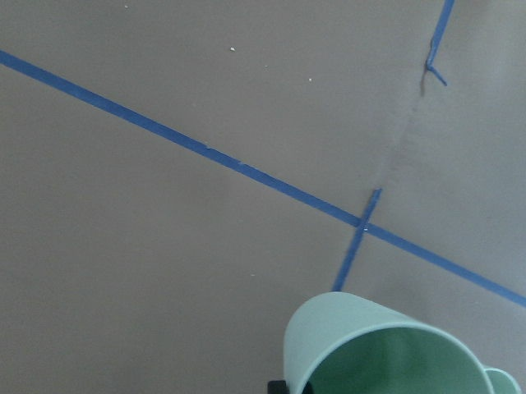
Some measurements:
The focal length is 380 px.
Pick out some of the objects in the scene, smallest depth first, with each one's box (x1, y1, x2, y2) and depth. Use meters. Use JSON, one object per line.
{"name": "blue tape", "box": [0, 50, 526, 308], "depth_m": 0.290}
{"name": "blue tape", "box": [426, 0, 454, 86], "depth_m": 0.371}
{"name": "blue tape", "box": [332, 189, 382, 291], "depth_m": 0.372}

